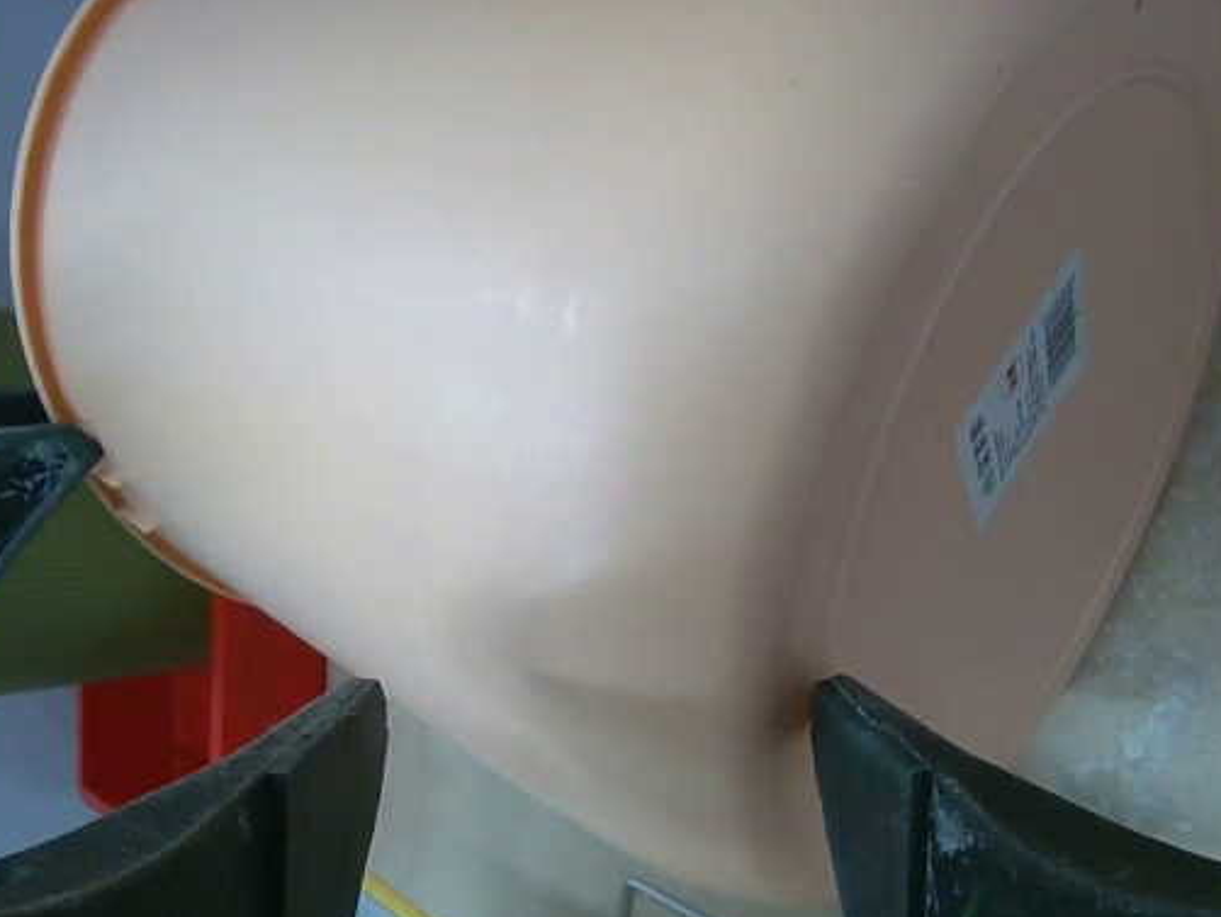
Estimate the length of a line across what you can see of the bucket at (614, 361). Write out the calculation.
Physical span ≈ 29.0 cm
Edges: (103, 448), (1178, 448)
Span in pixels = 1178 − 103 = 1075 px
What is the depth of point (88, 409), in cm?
25.8
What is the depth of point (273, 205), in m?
0.170
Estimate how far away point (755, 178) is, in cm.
11.9
